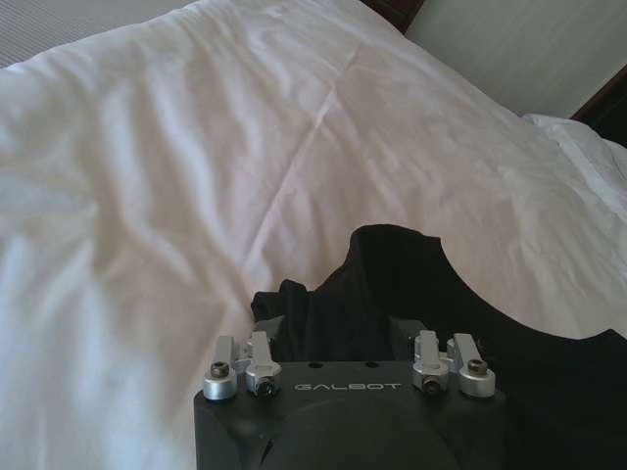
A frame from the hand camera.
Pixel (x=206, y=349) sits 240 millimeters from the camera.
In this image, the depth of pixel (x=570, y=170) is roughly 1116 millimeters.
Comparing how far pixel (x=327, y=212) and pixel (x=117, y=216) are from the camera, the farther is pixel (x=327, y=212).
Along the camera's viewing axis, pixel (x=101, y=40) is 447 millimeters out.
